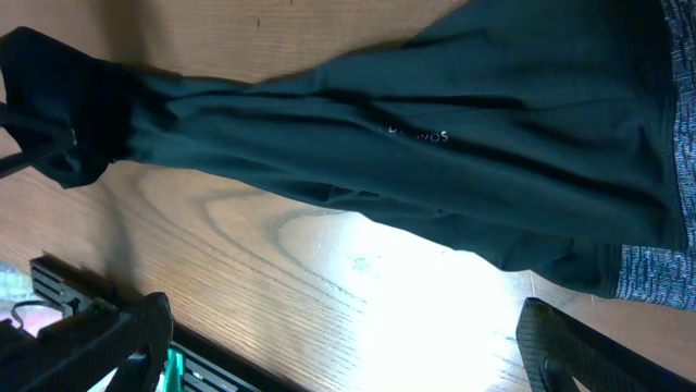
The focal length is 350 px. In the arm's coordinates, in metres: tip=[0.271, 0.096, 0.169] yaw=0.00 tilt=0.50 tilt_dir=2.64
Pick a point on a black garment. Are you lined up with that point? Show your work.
Black garment: at (482, 135)
Where the gripper would land: (449, 205)
Gap right in the image ≈ 0.017 m
Gap up in the image ≈ 0.046 m
Image right, in the arm's axes = (cos(yaw), sin(yaw)) = (cos(0.00), sin(0.00)) = (1.000, 0.000)
Image up, in the arm's axes = (-sin(yaw), cos(yaw)) = (0.000, 1.000)
Move = gap right × image right + gap up × image up = 0.017 × (1.000, 0.000) + 0.046 × (0.000, 1.000) = (0.017, 0.046) m
Goal = tip + move = (0.271, 0.096) + (0.017, 0.046) = (0.288, 0.142) m
Length of the move = √(0.017² + 0.046²) = 0.049 m
Lined up (within 0.02 m)? 0.049 ≥ 0.02, so no
